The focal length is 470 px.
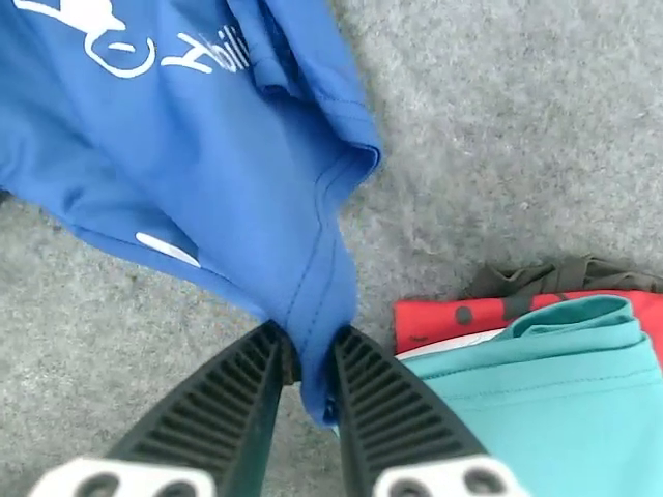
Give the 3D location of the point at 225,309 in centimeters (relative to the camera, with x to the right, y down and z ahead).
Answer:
(-5.9, 3.1, 23.8)

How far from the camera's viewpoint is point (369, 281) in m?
0.25

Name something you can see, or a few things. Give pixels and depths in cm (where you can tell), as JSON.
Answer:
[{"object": "blue shirt", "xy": [208, 155]}, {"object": "table", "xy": [518, 124], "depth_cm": 25.2}]

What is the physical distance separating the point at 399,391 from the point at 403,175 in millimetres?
161

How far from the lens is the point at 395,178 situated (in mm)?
245

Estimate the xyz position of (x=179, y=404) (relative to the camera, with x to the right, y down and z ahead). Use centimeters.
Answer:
(-3.2, 3.1, 9.2)

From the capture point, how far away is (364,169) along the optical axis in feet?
0.67

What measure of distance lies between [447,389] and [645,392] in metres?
0.07

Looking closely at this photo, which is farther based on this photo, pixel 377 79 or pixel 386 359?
pixel 377 79

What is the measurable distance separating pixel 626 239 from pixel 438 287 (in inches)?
4.49

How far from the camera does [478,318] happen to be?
233 mm

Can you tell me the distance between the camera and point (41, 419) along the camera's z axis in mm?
231

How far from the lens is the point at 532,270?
250 mm

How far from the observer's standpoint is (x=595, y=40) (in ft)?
0.84

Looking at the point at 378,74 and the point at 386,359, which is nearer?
the point at 386,359

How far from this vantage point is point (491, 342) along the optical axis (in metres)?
0.20

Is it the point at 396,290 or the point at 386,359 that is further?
the point at 396,290

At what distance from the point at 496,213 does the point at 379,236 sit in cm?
6.6
